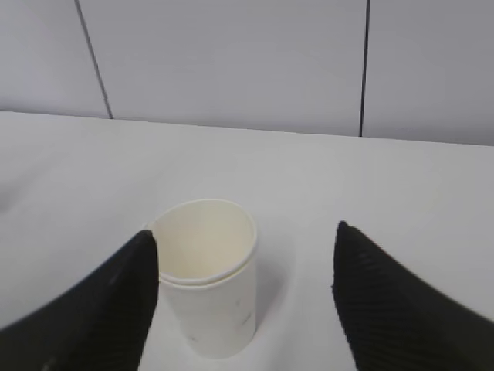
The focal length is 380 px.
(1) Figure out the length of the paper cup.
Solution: 4.1 inches
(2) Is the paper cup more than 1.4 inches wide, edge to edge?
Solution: yes
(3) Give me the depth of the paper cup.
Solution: 10.4 inches
